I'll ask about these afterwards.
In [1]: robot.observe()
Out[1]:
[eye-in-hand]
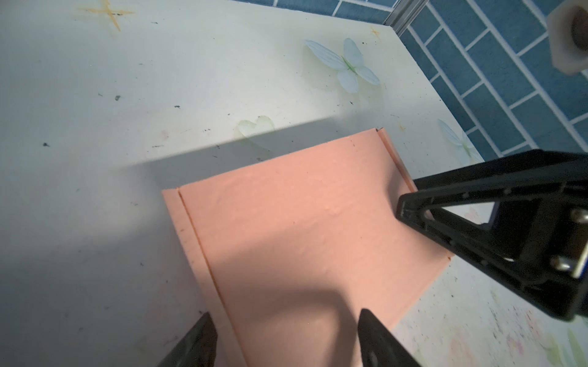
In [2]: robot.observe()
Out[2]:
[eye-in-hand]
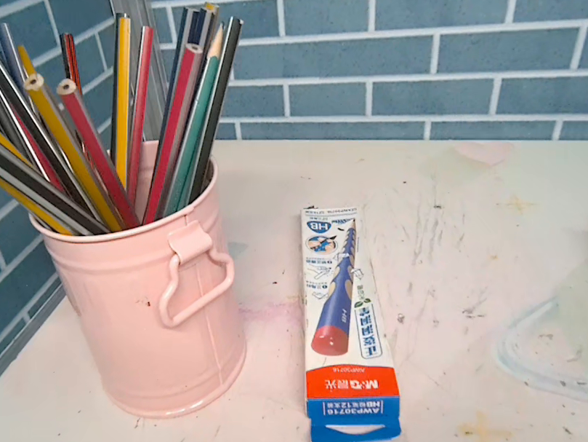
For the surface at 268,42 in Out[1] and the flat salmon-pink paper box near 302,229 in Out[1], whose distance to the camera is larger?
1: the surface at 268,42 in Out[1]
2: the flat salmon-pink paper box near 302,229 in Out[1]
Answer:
1
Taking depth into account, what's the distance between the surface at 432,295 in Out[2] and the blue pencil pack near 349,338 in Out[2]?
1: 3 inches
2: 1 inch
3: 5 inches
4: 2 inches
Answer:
1
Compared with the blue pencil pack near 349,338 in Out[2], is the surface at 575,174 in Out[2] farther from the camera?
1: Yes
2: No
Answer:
1
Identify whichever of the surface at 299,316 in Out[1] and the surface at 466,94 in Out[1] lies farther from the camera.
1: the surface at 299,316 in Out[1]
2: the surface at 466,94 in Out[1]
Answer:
2
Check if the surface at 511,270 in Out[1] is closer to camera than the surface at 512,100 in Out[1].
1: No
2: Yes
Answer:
2
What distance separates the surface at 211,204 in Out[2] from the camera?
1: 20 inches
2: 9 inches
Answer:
2
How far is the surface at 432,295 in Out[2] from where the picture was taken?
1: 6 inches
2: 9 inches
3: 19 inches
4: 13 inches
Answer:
4
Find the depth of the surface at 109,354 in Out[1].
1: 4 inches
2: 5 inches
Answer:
1
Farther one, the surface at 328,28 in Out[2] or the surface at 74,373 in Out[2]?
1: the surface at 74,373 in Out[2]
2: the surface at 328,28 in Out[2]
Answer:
2
